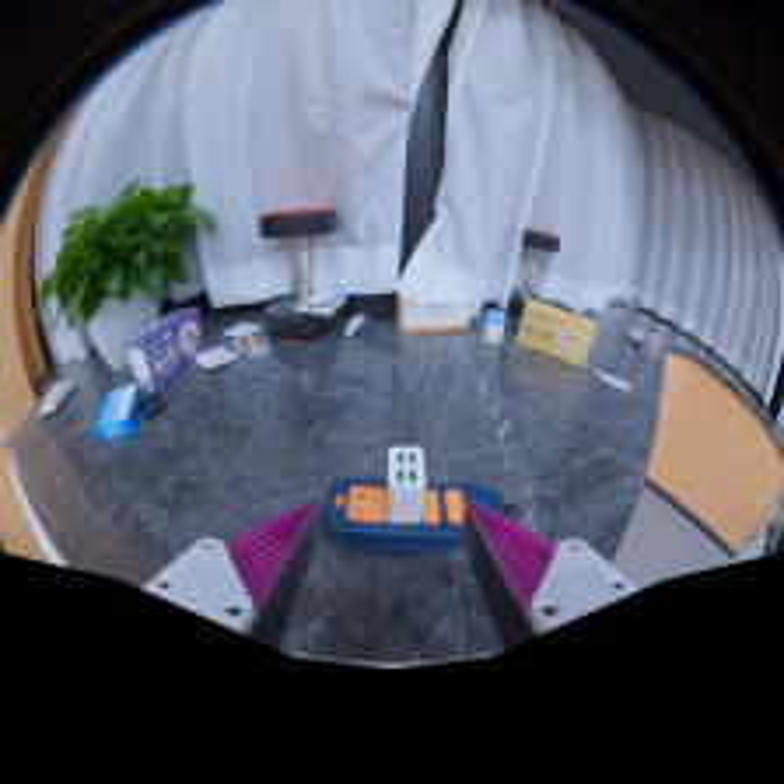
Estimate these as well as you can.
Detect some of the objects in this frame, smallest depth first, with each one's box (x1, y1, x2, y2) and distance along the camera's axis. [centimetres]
blue orange power strip: [322, 480, 504, 553], 24.9 cm
purple box: [126, 308, 203, 396], 41.9 cm
black stool: [259, 210, 340, 340], 48.7 cm
yellow box: [518, 301, 595, 368], 59.5 cm
small blue white box: [483, 308, 504, 343], 65.1 cm
white orange box: [396, 290, 476, 332], 66.3 cm

